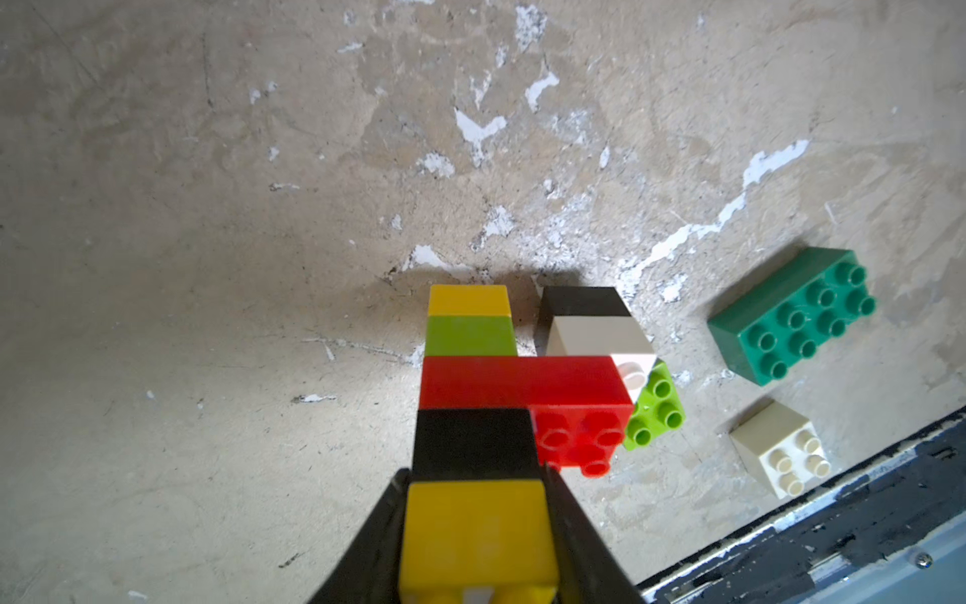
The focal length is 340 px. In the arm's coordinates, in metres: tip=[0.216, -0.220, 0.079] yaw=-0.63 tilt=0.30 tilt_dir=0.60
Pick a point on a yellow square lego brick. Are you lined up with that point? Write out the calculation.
Yellow square lego brick: at (478, 537)
Spot straight below the gripper: (479, 487)
Offset right in the image ≈ -0.003 m
Offset up in the image ≈ 0.007 m, after correcting for the viewing angle (in raw pixels, the point is below the landing spot)
Image right, in the arm's axes = (cos(yaw), sin(yaw)) = (cos(-0.63), sin(-0.63)) = (0.808, -0.589)
Image up, in the arm's axes = (-sin(yaw), cos(yaw)) = (0.589, 0.808)
Move = offset right · image right + offset up · image up = -0.003 · (0.808, -0.589) + 0.007 · (0.589, 0.808) = (0.002, 0.007) m
New position = tip + move = (0.216, -0.220) + (0.002, 0.007) = (0.218, -0.213) m
Distance to move = √(0.002² + 0.007²) = 0.007 m
Lined up (within 0.02 m)? 0.007 < 0.02, so yes
